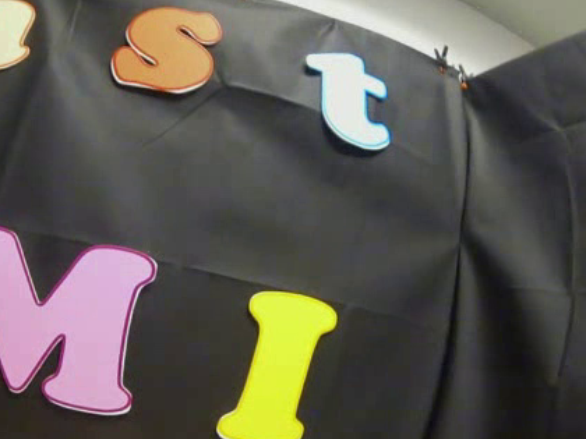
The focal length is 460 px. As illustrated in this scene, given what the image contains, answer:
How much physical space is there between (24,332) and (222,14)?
0.829 metres

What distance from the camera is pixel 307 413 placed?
726mm

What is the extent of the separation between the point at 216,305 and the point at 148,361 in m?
0.152

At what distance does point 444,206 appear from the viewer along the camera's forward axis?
0.917 metres

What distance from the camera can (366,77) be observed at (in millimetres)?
947

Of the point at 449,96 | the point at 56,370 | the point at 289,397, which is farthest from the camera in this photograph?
the point at 449,96

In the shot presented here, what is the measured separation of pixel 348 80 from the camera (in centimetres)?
92.1

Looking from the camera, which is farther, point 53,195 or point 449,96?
point 449,96

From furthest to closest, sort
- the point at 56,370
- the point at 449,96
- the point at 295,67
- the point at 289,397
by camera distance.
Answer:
the point at 449,96 > the point at 295,67 > the point at 289,397 > the point at 56,370

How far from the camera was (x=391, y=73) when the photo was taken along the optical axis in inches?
39.47

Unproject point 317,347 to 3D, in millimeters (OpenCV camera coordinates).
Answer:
(49, 249, 750)

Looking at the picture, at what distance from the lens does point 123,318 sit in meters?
0.642

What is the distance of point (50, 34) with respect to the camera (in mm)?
723

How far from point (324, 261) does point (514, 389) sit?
453mm

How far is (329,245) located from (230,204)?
0.637ft

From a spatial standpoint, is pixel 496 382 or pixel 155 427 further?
pixel 496 382

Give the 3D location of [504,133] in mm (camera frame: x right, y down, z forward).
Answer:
(514, -250, 966)

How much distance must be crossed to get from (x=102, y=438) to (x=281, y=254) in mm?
471

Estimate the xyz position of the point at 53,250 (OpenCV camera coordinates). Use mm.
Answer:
(-373, 46, 626)

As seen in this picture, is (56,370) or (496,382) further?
(496,382)

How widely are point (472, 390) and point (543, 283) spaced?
10.55 inches

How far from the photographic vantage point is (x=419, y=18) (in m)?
1.668

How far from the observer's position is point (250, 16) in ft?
2.994
